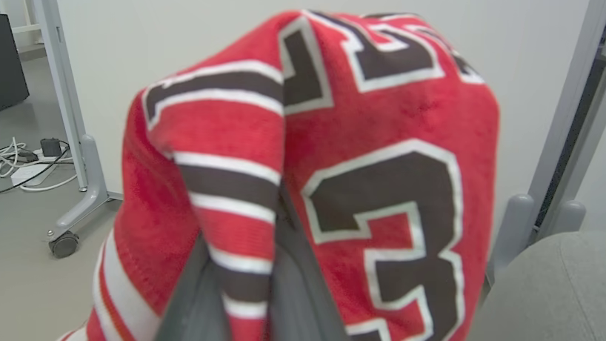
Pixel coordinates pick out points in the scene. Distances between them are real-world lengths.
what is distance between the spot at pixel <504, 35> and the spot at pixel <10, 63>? 225.9 centimetres
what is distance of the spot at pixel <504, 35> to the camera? 58.4 centimetres
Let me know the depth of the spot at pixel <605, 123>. 61.5 centimetres
